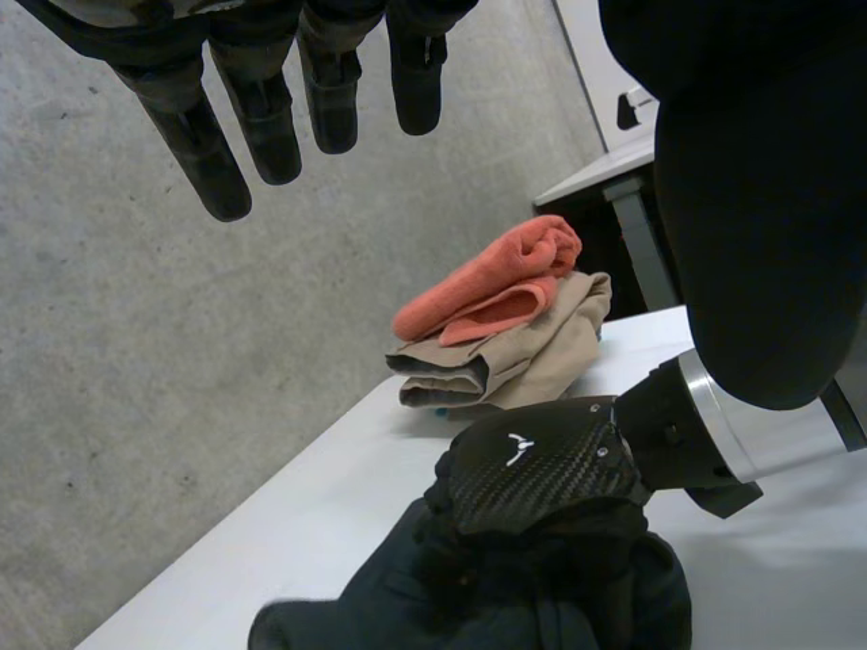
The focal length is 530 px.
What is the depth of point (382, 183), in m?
1.173
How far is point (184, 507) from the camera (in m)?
0.696
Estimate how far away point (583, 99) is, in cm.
254.4
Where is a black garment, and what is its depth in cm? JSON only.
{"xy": [519, 601], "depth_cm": 24.0}
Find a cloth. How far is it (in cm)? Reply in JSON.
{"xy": [495, 291], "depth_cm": 59.4}
